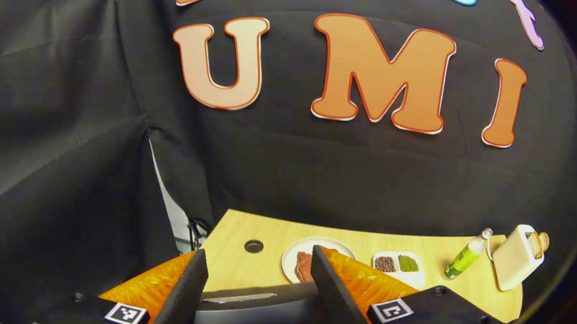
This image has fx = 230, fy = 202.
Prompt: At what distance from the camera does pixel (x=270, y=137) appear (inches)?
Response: That's 24.9 in.

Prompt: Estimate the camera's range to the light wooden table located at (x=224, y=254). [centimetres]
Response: 56.5 cm.

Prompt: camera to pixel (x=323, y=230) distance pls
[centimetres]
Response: Pixel (x=323, y=230) sits about 68.9 cm away.

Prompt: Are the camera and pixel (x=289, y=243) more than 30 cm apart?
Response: Yes

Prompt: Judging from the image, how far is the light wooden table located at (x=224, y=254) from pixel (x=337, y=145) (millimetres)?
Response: I get 449 mm.

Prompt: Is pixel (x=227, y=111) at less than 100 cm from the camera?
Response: Yes

